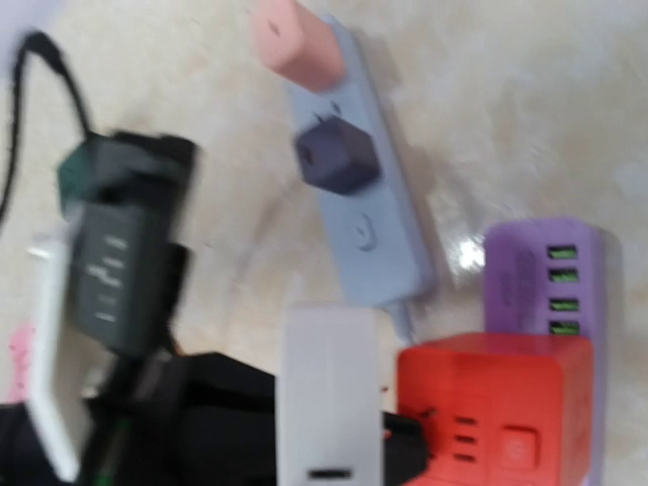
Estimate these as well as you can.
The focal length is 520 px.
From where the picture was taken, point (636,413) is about 21 cm away.
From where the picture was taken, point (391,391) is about 28 cm away.
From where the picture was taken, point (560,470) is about 14 cm away.
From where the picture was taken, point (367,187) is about 27 cm away.
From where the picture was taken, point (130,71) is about 45 cm away.
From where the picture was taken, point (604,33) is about 23 cm away.
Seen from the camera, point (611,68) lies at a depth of 22 cm.
